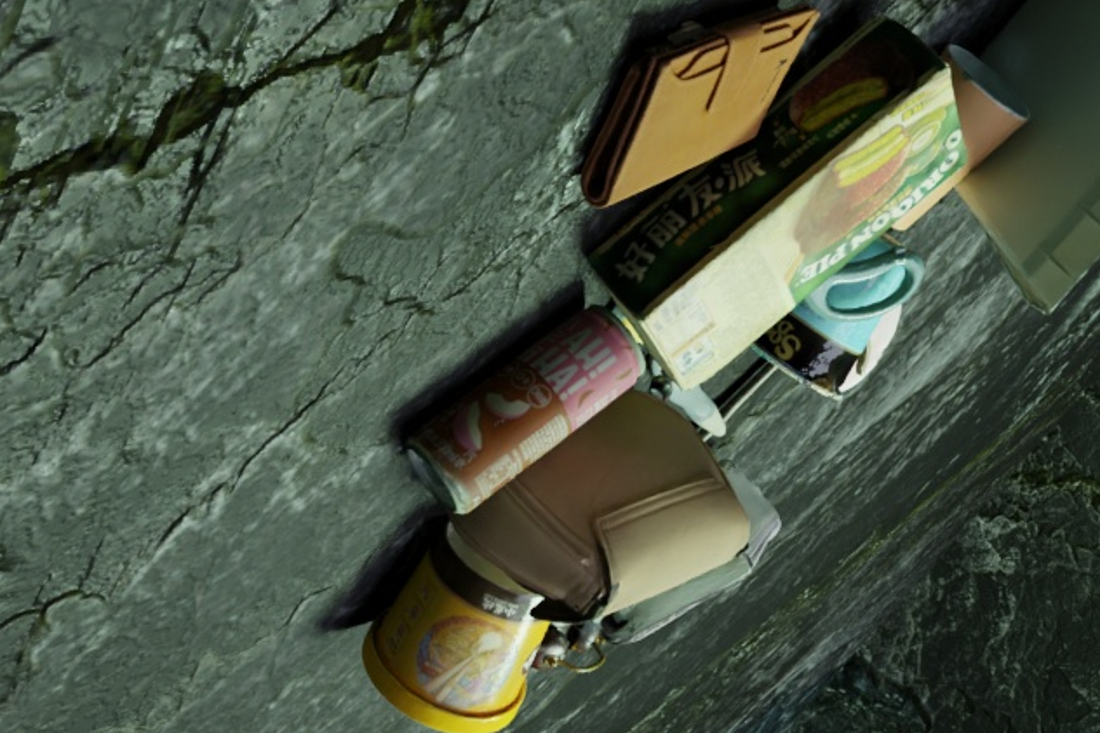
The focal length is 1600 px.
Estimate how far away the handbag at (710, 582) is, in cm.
136.2
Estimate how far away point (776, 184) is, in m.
0.952
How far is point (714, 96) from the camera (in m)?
0.851
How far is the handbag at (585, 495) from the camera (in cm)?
106.1
